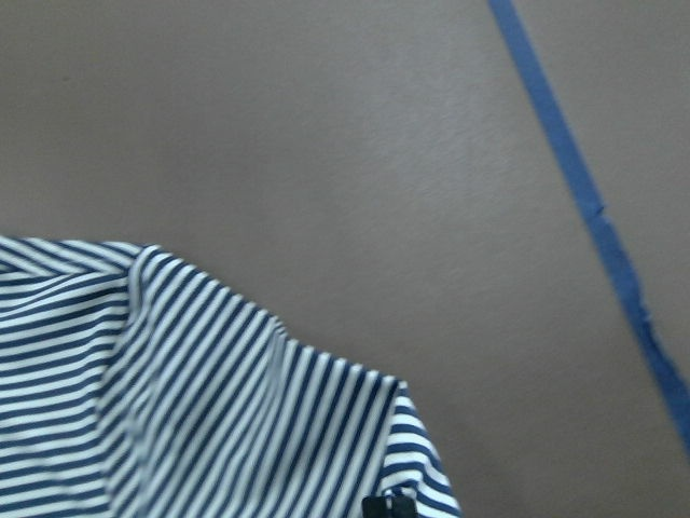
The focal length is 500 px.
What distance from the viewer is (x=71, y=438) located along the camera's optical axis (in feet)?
0.655

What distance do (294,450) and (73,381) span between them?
0.100 metres

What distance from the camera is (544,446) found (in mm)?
178

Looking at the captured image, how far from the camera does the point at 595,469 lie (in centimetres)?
17.4

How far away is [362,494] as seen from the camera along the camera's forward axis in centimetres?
17.8

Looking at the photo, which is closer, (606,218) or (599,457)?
(599,457)

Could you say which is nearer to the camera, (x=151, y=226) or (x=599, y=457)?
(x=599, y=457)

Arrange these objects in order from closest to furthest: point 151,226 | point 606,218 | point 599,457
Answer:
point 599,457 < point 606,218 < point 151,226

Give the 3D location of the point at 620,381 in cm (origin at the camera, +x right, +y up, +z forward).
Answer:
(9.9, -4.5, 18.0)

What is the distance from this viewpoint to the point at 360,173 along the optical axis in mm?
219

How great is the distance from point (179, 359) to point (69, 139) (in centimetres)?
13.2

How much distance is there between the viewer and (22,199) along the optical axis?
0.801 ft

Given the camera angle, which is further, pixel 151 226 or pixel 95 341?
pixel 151 226

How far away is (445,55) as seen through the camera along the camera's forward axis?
0.749 feet

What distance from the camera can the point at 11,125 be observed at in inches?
10.11

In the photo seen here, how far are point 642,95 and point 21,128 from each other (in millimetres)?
295

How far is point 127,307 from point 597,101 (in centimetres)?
21.9

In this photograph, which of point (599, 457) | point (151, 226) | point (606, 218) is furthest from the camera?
point (151, 226)

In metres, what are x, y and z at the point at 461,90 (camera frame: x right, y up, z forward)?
(0.051, 0.074, 0.222)

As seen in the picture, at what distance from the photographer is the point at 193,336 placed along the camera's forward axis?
0.204 metres

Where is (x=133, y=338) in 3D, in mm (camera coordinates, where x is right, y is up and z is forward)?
(-90, -34, 210)

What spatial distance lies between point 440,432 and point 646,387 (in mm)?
75
